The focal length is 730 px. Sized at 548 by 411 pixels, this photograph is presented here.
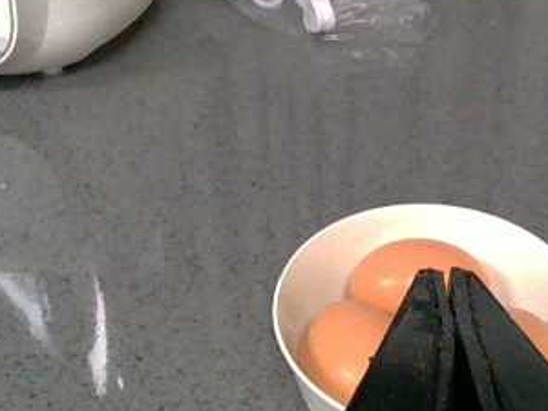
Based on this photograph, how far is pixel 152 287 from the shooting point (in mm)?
359

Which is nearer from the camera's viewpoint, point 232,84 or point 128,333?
point 128,333

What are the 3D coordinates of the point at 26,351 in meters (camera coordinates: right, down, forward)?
(-0.104, 0.061, 0.334)

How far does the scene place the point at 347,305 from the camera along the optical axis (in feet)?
0.93

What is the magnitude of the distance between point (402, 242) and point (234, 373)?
3.47 inches

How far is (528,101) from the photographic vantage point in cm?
49.1

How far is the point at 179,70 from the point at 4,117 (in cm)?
12.6

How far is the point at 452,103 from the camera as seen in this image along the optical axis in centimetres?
49.4

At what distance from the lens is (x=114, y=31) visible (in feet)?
1.82

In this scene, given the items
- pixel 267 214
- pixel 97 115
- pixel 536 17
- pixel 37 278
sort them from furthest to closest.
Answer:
pixel 536 17, pixel 97 115, pixel 267 214, pixel 37 278

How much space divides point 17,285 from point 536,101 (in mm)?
346

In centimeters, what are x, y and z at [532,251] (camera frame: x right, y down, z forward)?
(10.7, 1.9, 29.5)

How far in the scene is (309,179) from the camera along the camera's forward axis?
1.398 ft

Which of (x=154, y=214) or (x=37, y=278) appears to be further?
(x=154, y=214)

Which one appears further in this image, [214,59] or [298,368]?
[214,59]

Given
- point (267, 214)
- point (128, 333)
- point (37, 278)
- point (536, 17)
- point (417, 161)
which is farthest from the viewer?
point (536, 17)

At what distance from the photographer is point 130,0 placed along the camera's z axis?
0.56 metres

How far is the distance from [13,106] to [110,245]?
0.604 ft

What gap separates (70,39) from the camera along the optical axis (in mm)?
517

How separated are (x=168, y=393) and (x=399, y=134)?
0.756ft

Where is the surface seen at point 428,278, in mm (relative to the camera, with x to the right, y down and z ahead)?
(20, 10, 95)

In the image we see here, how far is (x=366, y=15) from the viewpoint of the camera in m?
0.58
